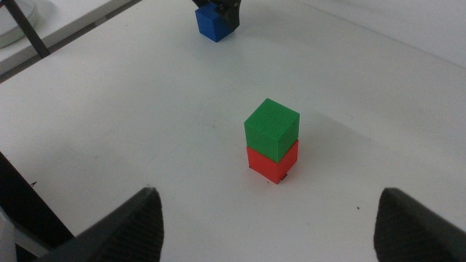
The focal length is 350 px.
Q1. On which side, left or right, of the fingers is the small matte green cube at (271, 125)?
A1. right

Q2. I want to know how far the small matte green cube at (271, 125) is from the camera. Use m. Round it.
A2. 0.43

